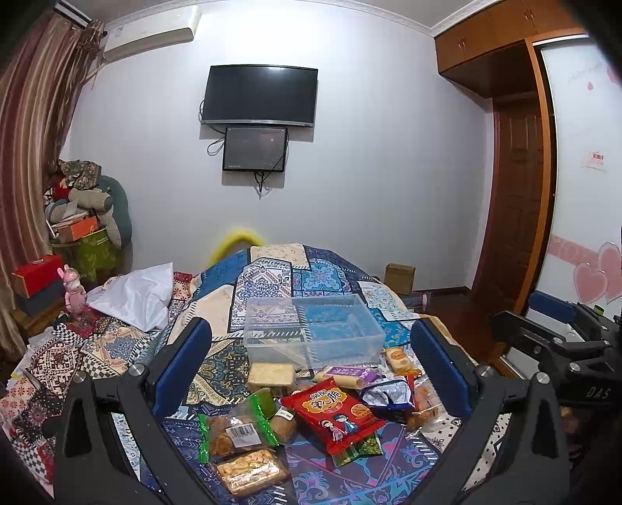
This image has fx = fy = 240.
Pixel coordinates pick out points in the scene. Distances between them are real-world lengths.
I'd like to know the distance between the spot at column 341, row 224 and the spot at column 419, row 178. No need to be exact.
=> The estimated distance from the spot at column 419, row 178 to the spot at column 341, row 224 is 0.7 m.
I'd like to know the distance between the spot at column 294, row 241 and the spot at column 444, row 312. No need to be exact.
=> The estimated distance from the spot at column 444, row 312 to the spot at column 294, row 241 is 1.4 m.
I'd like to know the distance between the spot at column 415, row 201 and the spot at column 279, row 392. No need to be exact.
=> The estimated distance from the spot at column 279, row 392 to the spot at column 415, row 201 is 1.7 m.
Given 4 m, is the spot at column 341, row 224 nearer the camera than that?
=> yes
